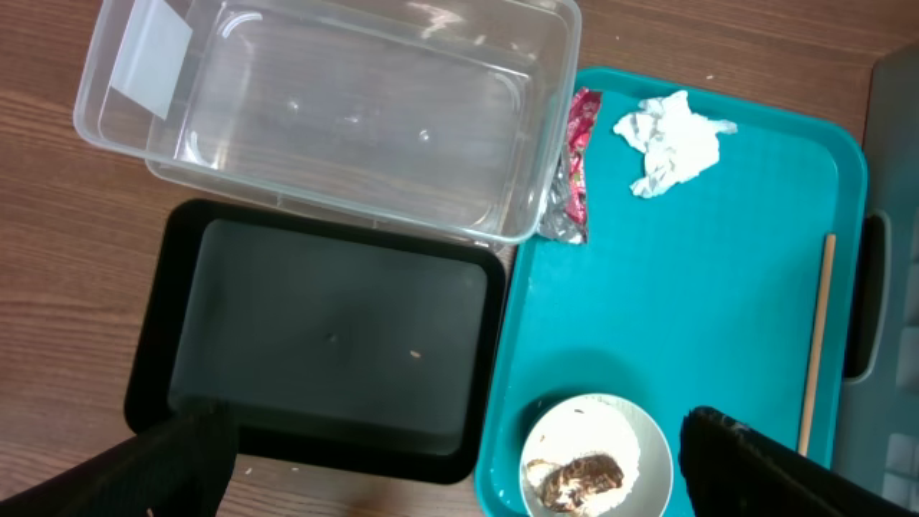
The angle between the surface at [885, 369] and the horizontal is 84°.
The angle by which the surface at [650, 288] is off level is 1°.
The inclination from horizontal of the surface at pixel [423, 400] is 1°.
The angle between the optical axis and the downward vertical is 7°.
